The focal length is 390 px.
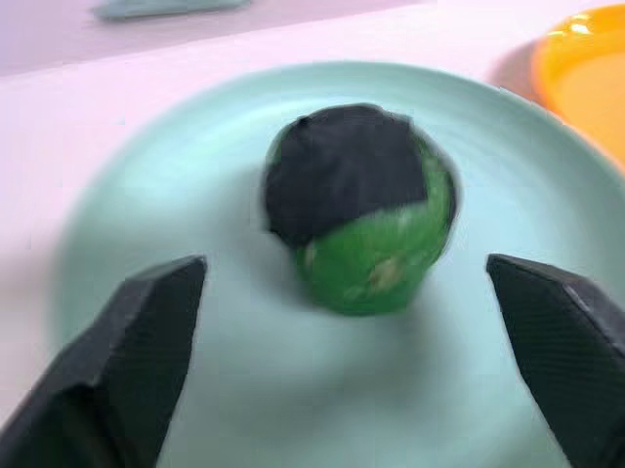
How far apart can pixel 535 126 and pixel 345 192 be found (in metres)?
0.109

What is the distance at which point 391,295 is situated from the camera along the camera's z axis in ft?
0.376

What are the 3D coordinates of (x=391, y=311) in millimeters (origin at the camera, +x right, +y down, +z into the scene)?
(25, 25, 124)

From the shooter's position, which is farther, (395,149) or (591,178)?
(591,178)

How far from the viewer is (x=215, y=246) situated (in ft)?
0.474

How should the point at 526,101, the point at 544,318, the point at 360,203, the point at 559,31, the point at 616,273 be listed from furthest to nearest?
the point at 559,31 → the point at 526,101 → the point at 616,273 → the point at 360,203 → the point at 544,318

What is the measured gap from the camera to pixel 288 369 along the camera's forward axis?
115 mm

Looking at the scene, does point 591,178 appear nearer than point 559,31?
Yes

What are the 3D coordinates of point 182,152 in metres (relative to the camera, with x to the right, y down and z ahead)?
(-0.059, -0.038, 0.173)

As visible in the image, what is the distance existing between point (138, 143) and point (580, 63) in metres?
0.248

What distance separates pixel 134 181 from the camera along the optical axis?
15.9 cm

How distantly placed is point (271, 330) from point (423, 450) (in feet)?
0.180

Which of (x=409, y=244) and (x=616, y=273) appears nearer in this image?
(x=409, y=244)

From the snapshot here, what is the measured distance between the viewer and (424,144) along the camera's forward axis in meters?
0.114

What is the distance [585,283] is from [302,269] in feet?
0.233

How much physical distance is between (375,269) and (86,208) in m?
0.117

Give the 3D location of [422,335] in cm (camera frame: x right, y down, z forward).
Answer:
(3.4, 3.1, 12.0)

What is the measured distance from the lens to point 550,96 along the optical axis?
0.637 ft

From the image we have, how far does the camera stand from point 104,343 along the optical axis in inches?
2.39

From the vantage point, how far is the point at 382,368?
4.54 inches

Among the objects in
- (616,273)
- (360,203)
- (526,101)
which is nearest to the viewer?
(360,203)

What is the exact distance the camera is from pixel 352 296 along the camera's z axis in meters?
0.113

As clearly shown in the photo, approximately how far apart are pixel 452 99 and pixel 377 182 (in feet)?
0.356
